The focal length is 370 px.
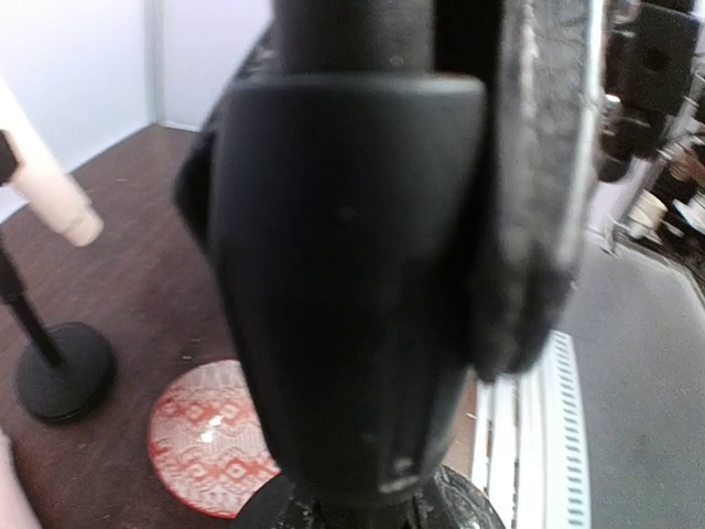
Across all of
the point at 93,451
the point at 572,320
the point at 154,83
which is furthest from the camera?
the point at 154,83

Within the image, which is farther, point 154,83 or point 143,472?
point 154,83

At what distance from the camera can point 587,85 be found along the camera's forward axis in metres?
0.032

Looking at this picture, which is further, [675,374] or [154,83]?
[154,83]

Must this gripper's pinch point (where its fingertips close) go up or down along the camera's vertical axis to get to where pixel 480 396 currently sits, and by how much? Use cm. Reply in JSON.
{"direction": "down", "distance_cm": 6.6}

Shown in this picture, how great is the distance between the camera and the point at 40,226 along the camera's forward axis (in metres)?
0.396

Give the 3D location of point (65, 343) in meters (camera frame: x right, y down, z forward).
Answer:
(-0.280, 0.064, 0.270)

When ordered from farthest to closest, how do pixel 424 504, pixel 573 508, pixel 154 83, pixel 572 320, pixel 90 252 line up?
1. pixel 154 83
2. pixel 572 320
3. pixel 90 252
4. pixel 573 508
5. pixel 424 504

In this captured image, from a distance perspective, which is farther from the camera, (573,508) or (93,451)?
(573,508)

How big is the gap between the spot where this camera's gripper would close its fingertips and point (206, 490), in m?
0.191

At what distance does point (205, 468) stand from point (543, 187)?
28.6 centimetres

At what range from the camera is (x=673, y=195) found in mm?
919

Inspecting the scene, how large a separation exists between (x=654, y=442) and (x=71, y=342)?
634 mm

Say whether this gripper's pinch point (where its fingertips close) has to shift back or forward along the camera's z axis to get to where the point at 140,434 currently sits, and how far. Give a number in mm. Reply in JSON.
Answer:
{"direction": "forward", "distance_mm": 157}

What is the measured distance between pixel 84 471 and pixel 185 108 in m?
0.751

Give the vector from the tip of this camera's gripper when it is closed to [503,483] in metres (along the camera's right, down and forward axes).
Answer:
(0.123, 0.129, 0.182)

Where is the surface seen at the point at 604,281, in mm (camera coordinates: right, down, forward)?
(404, 11, 531)

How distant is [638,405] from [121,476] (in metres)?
0.545

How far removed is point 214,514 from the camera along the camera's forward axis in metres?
0.180

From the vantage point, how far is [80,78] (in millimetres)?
474

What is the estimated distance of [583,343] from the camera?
41.7 cm

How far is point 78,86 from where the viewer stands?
47.8 centimetres

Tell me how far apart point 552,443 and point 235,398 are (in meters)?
0.297

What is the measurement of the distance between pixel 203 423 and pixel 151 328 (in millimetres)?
130

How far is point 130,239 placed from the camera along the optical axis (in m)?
0.412

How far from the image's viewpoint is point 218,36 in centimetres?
59.6

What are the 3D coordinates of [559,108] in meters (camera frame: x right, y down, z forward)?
(0.021, -0.017, 0.032)
